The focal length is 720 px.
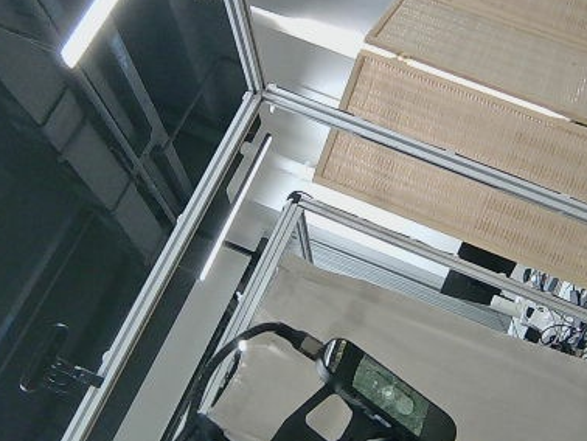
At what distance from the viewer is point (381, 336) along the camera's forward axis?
1.908m

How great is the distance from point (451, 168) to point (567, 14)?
3.320 feet

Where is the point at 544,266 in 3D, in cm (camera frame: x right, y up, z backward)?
(65.6, -12.1, -183.6)

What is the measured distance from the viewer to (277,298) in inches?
77.35

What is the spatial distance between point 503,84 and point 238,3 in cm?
96.5

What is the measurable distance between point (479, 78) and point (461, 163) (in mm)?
589

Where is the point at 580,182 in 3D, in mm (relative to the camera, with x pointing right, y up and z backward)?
(734, 97, -1783)

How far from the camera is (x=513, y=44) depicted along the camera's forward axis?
2.041 meters

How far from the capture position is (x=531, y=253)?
6.058 feet

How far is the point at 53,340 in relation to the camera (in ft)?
4.320

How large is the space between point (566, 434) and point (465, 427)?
0.256m

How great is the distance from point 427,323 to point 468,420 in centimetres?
26.6

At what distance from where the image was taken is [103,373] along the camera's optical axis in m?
1.321

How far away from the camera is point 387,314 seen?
1943mm

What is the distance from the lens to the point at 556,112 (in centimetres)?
184.2

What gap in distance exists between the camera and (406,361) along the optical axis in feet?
6.154

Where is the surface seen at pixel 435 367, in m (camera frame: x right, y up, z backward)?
(0.371, -0.383, -1.866)
